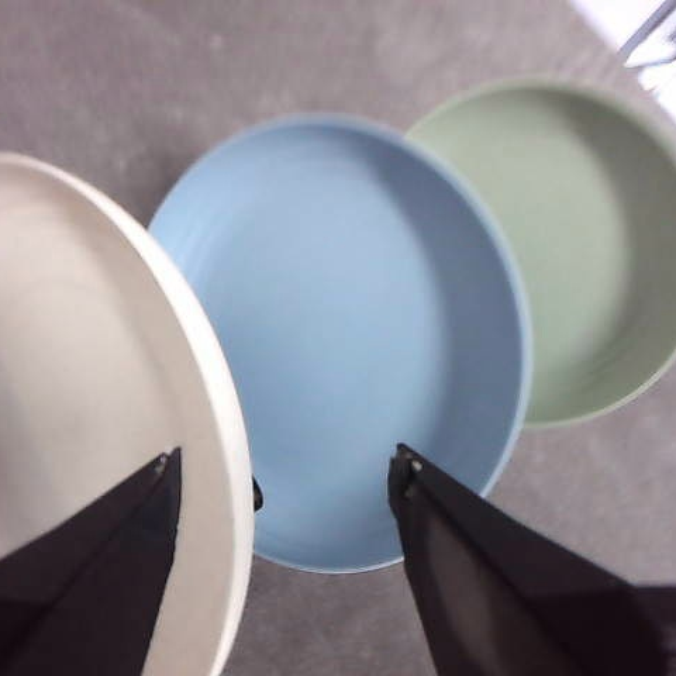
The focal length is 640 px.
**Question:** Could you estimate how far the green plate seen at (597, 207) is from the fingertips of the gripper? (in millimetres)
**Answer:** Looks like 294 mm.

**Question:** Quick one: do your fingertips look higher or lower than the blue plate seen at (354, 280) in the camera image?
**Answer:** The fingertips are lower in the camera image.

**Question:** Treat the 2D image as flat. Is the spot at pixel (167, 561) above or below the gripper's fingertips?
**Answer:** In the 2D image, the spot at pixel (167, 561) is below the gripper's fingertips.

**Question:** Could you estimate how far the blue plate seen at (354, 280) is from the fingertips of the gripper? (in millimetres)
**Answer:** Looks like 165 mm.

